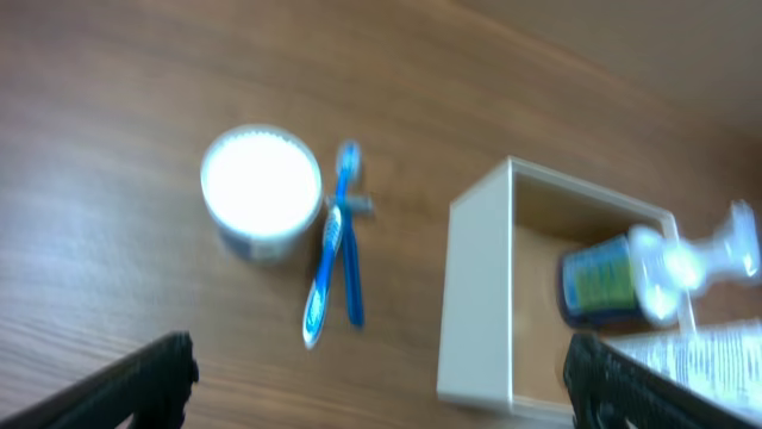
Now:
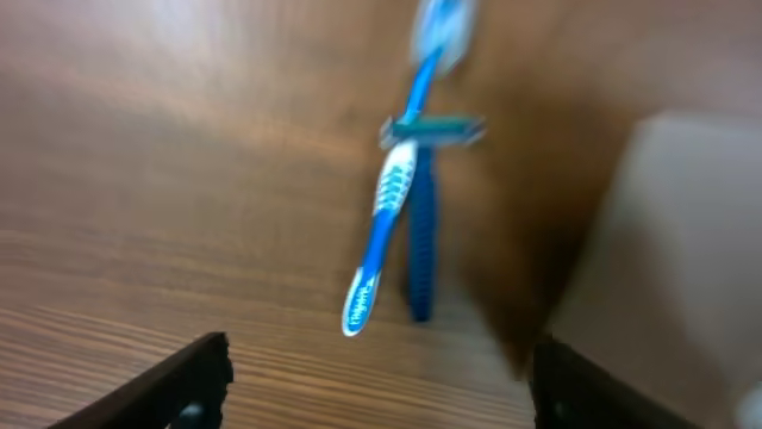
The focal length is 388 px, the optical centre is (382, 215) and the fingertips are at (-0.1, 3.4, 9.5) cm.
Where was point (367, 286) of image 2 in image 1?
[320, 297]
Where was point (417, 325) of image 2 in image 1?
[355, 333]
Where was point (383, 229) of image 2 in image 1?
[329, 256]
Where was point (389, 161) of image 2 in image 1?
[330, 216]
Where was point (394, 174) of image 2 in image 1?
[333, 224]
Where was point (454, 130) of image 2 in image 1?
[361, 202]
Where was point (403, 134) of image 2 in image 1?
[335, 201]
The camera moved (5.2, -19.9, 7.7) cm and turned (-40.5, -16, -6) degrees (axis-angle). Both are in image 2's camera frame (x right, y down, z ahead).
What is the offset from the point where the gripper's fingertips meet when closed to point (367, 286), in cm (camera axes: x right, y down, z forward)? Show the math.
Same point in image 1: (320, 297)
Lens distortion: small
With the camera's turn undone = (320, 297) rotated by (40.5, 16, 6) degrees = (440, 1)
Parallax in y = 1 - 286 = -285 px
Pixels from centre = 1 - 215 = -214 px
Depth = (focal length · move down - pixels from centre · move ahead) / parallax = (388 · (-19.9) - (-214) · 7.7) / (-285) = (-7721.2 - (-1647.8)) / (-285) = -6073.4 / (-285) = 21.3 cm
Right of the camera = (x - centre x) · depth / focal length = (367 - 382) · 21.3 / 388 = -0.8 cm
Down from the camera = (y - centre y) · depth / focal length = (286 - 215) · 21.3 / 388 = 3.9 cm
From the fingertips = (right, down, depth) - fingertips = (-0.8, 3.9, 21.3) - (-0.1, 3.4, 9.5) = (-0.7, 0.5, 11.8) cm
Would closing now pinch that exact spot? no
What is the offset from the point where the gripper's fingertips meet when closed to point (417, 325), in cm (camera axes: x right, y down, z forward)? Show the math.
Same point in image 1: (355, 333)
Lens distortion: small
With the camera's turn undone = (355, 333) rotated by (40.5, 16, 6) degrees = (473, 46)
Parallax in y = 46 - 325 = -279 px
Pixels from centre = 46 - 215 = -169 px
Depth = (focal length · move down - pixels from centre · move ahead) / parallax = (388 · (-19.9) - (-169) · 7.7) / (-279) = (-7721.2 - (-1301.3)) / (-279) = -6419.9 / (-279) = 23.0 cm
Right of the camera = (x - centre x) · depth / focal length = (417 - 382) · 23.0 / 388 = 2.1 cm
Down from the camera = (y - centre y) · depth / focal length = (325 - 215) · 23.0 / 388 = 6.5 cm
From the fingertips = (right, down, depth) - fingertips = (2.1, 6.5, 23.0) - (-0.1, 3.4, 9.5) = (2.2, 3.1, 13.5) cm
Would closing now pinch that exact spot? no
